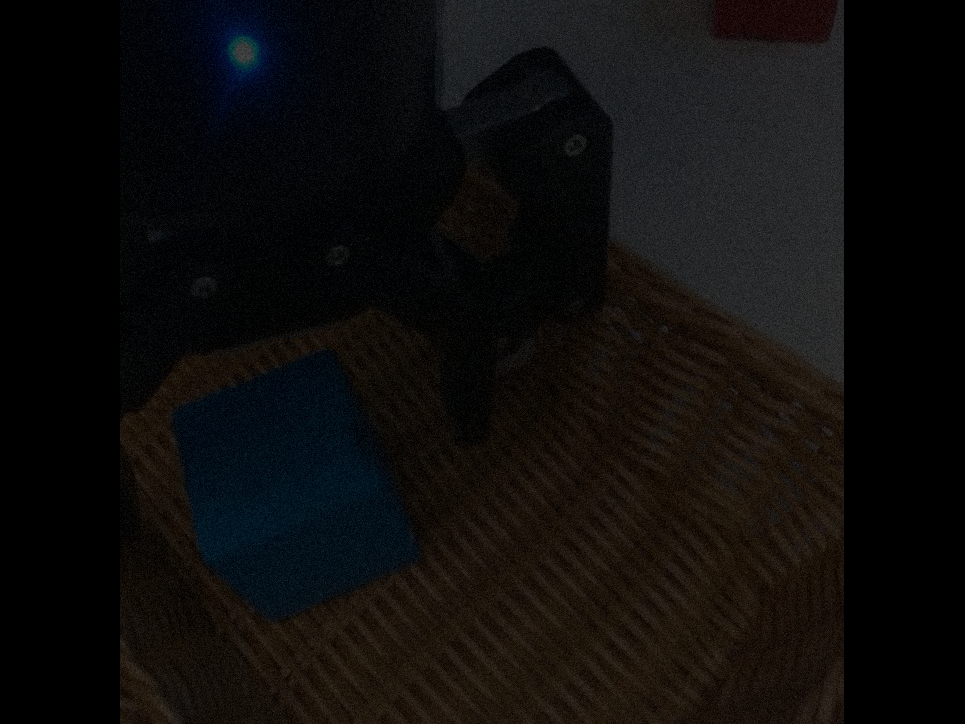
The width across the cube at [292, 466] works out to two inches.
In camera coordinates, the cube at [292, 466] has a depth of nine inches.
